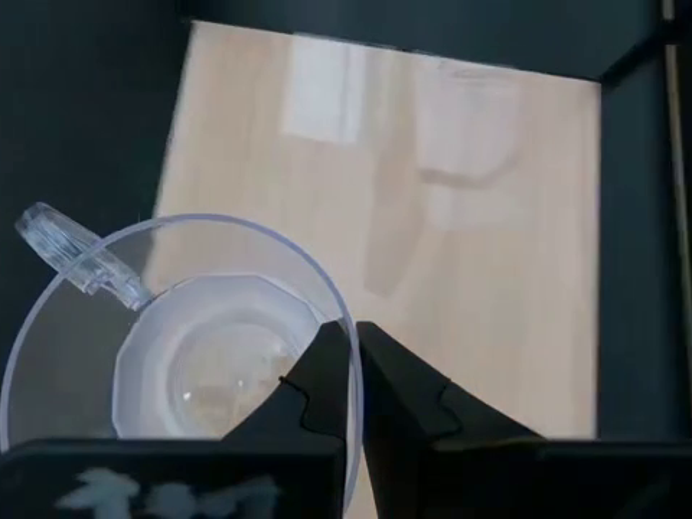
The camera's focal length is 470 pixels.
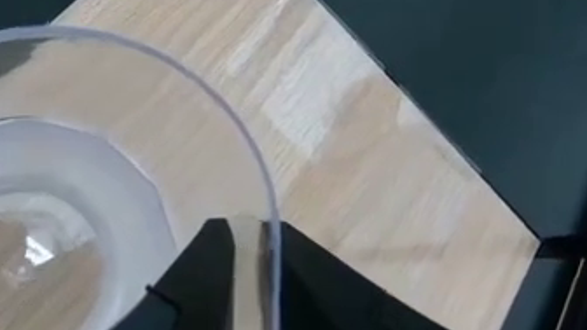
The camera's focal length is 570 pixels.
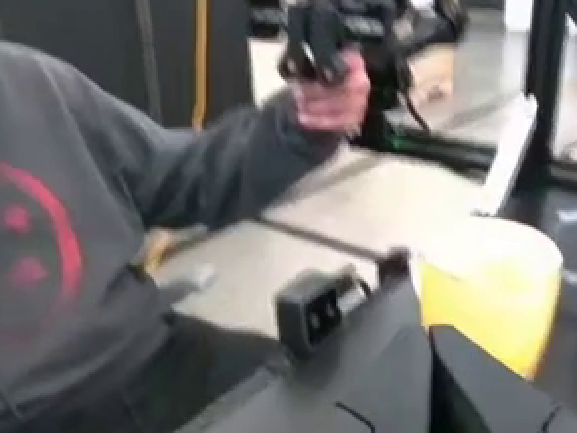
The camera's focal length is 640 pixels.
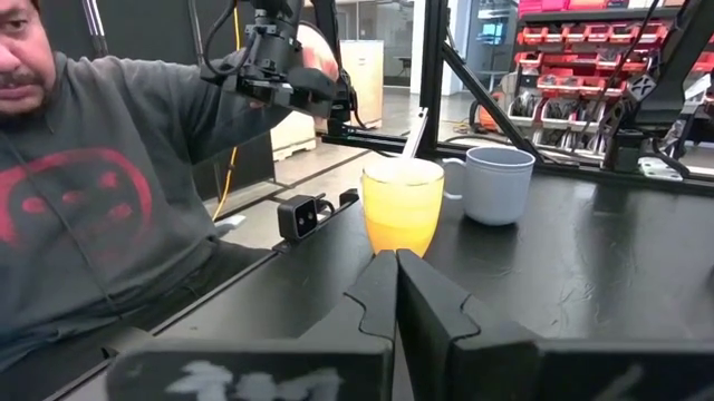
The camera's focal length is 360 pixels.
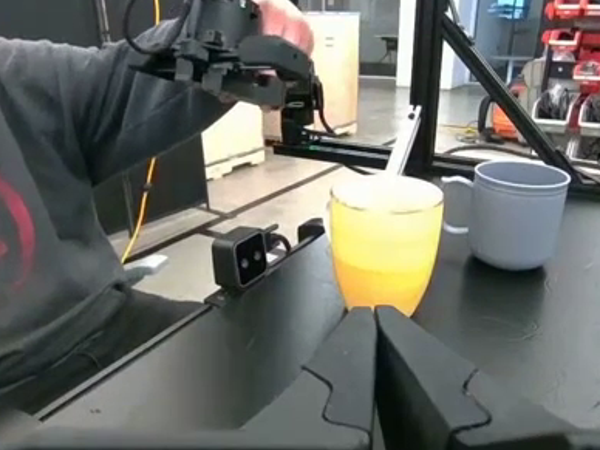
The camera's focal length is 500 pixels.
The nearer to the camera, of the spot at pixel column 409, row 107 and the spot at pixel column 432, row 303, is the spot at pixel column 432, row 303.
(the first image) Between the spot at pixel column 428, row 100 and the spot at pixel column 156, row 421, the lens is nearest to the spot at pixel column 156, row 421.
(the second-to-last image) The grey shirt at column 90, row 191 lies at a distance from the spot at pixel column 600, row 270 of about 66.9 cm.
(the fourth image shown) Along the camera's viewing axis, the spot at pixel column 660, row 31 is 160.1 cm out.
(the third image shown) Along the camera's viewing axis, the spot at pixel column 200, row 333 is 89.0 cm out.
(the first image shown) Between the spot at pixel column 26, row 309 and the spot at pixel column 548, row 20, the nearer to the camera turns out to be the spot at pixel column 26, row 309.
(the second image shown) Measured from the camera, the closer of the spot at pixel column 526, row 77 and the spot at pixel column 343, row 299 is the spot at pixel column 343, row 299.
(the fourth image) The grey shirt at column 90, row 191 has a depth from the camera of 51.3 cm.
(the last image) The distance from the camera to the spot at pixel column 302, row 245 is 54.4 cm.
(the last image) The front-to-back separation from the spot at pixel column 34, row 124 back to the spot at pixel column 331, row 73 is 304.2 cm.
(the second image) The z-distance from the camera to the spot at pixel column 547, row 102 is 31.9 cm.
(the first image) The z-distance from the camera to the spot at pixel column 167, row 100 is 24.7 cm.
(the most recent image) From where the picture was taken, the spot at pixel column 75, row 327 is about 67.6 cm away.
